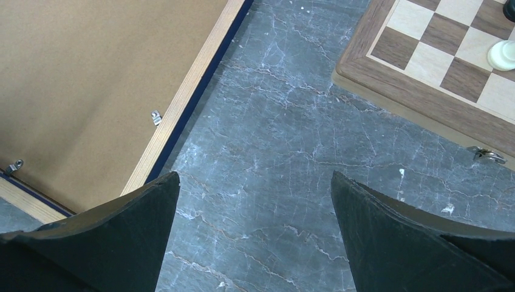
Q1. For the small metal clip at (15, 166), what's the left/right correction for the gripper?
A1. Left: 23.3 centimetres

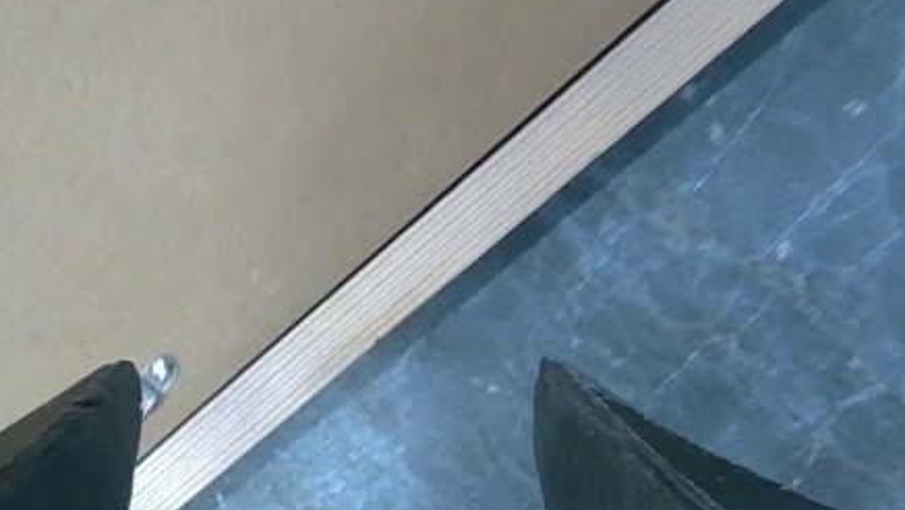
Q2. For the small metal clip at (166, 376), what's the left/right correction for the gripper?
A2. Left: 4.3 centimetres

